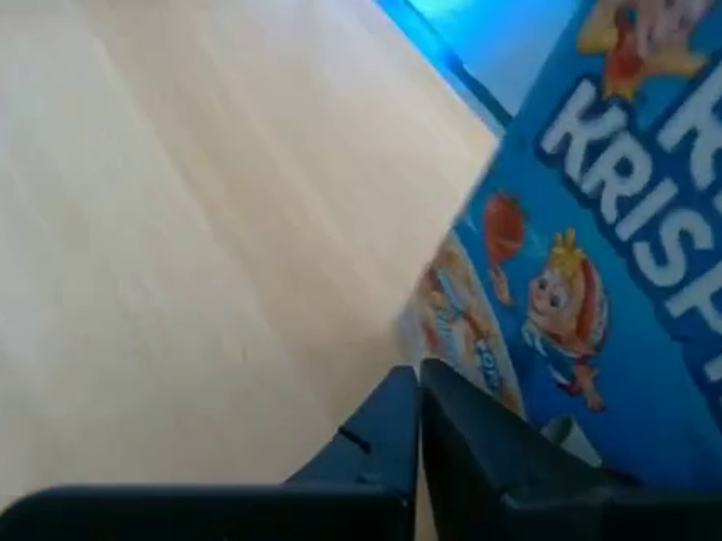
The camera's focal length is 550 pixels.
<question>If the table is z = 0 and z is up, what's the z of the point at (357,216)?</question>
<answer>0.0 cm</answer>
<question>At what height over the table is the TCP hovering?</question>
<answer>2.4 cm</answer>
